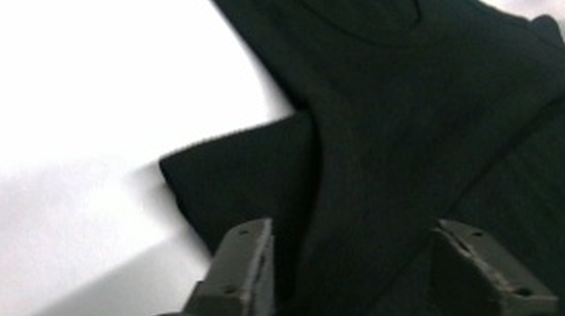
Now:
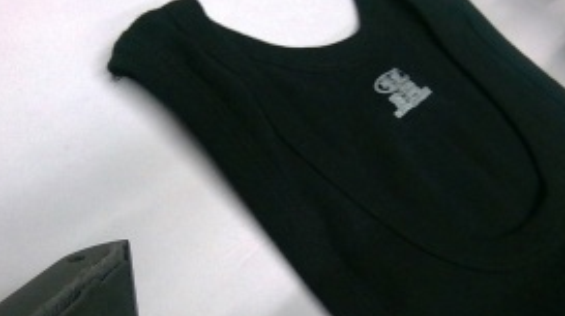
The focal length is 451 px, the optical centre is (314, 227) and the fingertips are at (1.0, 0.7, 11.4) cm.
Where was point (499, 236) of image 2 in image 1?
[377, 27]
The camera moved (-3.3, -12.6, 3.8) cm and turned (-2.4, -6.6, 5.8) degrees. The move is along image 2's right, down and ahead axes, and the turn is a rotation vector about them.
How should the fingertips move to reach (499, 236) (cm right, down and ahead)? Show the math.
Match in image 1: (377, 27)
Lens distortion: small
Corrected for the turn = (377, 27) rotated by (2.4, 6.6, -5.8) degrees = (410, -9)
Shift in y = -9 - 236 = -245 px
Pixels from centre = -9 - 227 = -236 px
Depth = (focal length * move down - pixels from centre * move ahead) / shift = (451 * (-12.6) - (-236) * 3.8) / (-245) = (-5682.6 - (-896.8)) / (-245) = -4785.8 / (-245) = 19.5 cm
Right of the camera = (x - centre x) * depth / focal length = (499 - 314) * 19.5 / 451 = 8.0 cm
Down from the camera = (y - centre y) * depth / focal length = (236 - 227) * 19.5 / 451 = 0.4 cm
Offset = (right, down, depth) - fingertips = (8.0, 0.4, 19.5) - (1.0, 0.7, 11.4) = (7.0, -0.3, 8.1) cm
Would the fingertips close on that exact spot? no
